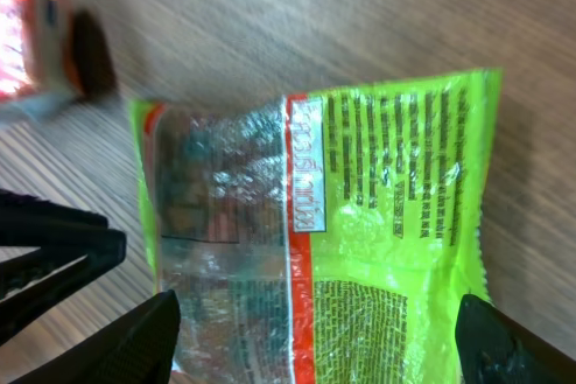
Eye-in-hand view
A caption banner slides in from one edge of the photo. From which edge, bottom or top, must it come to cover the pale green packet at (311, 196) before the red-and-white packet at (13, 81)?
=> bottom
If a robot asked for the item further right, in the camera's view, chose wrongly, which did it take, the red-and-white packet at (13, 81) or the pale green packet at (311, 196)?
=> the red-and-white packet
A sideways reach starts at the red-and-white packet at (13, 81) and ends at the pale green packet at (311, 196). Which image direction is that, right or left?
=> right
